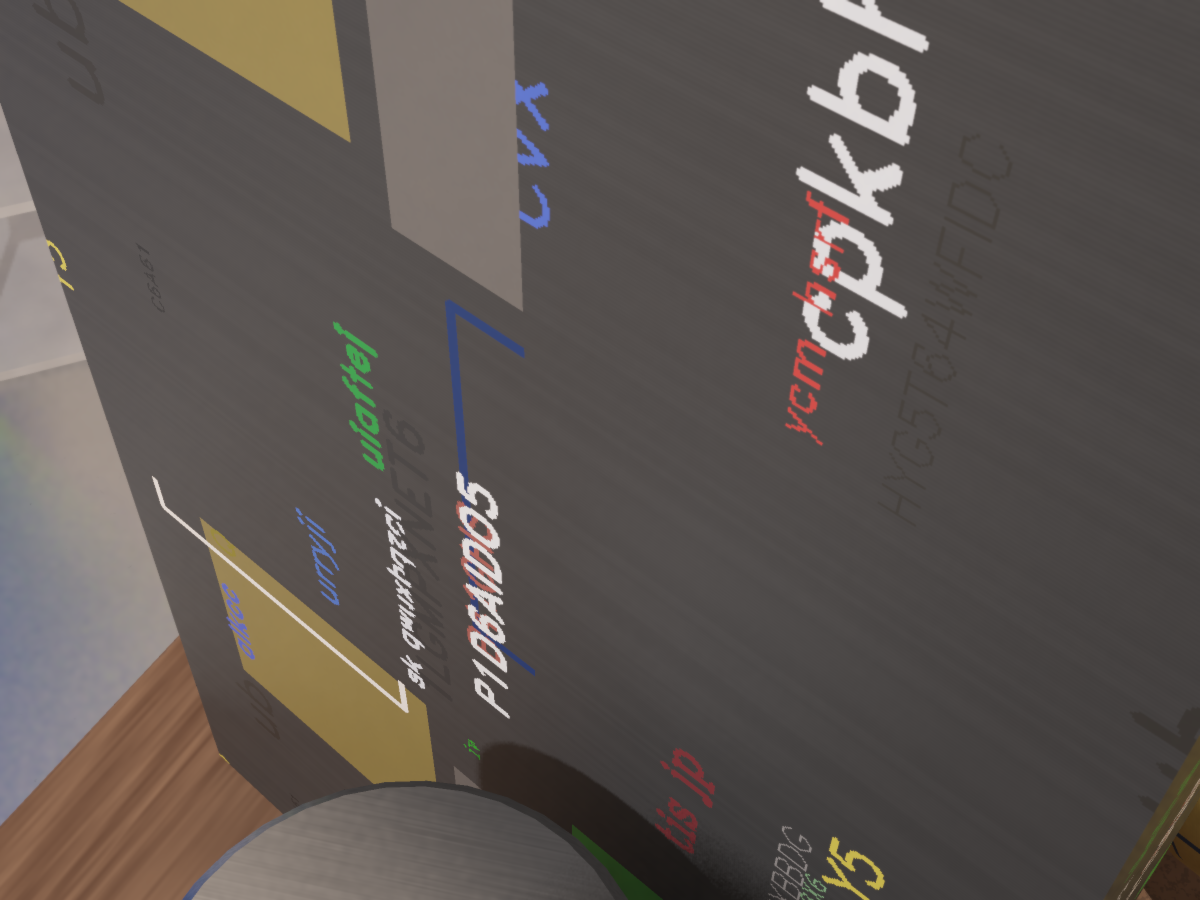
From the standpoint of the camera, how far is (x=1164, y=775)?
5.12 inches

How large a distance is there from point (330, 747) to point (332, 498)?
0.299 ft

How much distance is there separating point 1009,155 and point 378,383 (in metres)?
0.105

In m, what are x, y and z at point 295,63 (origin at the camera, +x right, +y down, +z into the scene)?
(-0.033, -0.041, 0.162)

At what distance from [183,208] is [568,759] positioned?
9.4 cm

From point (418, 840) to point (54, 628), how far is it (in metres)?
1.142

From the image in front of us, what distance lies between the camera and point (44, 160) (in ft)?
0.745

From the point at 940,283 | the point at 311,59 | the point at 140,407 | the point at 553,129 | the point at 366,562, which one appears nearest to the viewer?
the point at 940,283

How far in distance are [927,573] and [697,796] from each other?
70mm

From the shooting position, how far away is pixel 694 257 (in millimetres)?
134

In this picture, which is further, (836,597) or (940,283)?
(836,597)

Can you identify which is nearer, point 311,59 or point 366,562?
point 311,59

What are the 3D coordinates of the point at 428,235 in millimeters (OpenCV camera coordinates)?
(-19, -23, 163)

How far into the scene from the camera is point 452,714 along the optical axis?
0.241 metres

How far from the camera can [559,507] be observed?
177 mm

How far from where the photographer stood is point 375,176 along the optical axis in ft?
0.537

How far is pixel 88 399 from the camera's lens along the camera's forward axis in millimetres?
1427

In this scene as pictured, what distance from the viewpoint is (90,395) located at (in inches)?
56.30

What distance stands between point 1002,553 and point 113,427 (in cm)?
19.4

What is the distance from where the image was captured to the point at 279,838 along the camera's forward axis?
7.74 inches

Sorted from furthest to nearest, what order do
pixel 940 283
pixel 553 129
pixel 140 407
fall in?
1. pixel 140 407
2. pixel 553 129
3. pixel 940 283

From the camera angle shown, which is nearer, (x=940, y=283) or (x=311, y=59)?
(x=940, y=283)

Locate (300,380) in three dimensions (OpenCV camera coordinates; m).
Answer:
(-0.041, -0.010, 0.208)
